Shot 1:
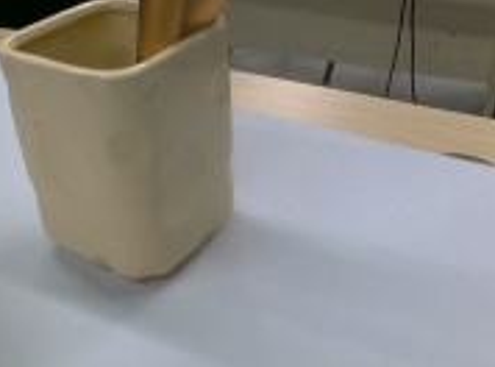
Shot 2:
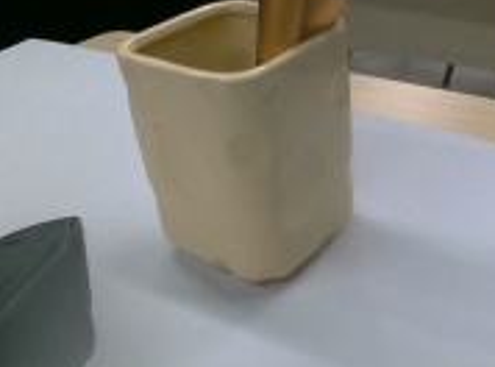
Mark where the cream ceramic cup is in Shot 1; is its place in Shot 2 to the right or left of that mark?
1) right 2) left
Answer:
1) right
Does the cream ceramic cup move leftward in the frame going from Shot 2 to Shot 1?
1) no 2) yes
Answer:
2) yes
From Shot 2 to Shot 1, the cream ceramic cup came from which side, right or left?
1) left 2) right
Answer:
2) right
